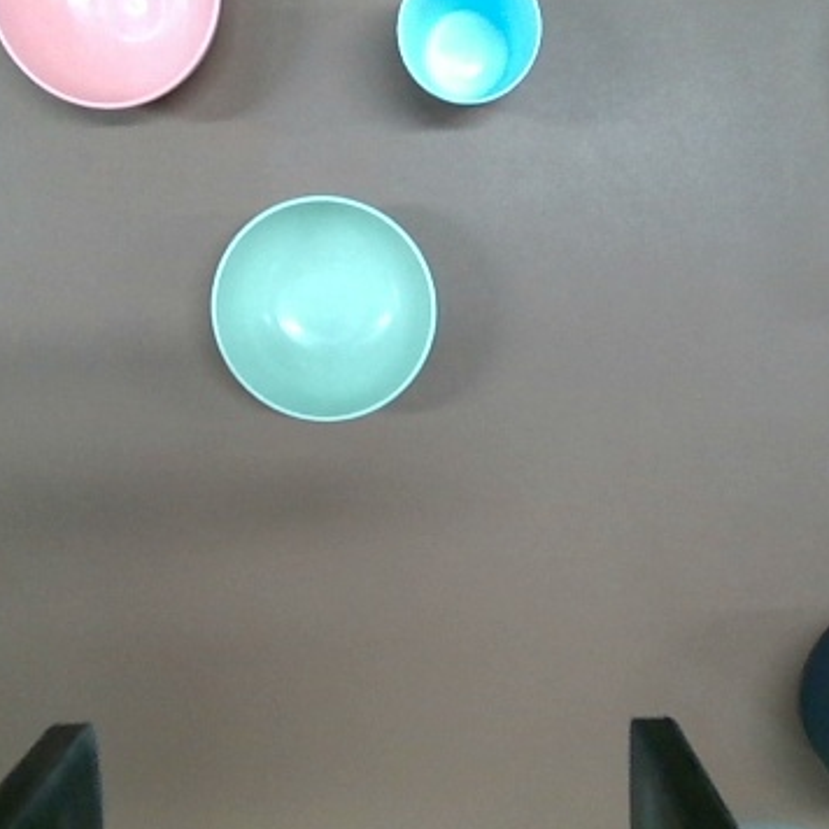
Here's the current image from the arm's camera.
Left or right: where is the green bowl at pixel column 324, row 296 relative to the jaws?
left
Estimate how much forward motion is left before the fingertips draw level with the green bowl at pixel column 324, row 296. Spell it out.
forty-three centimetres
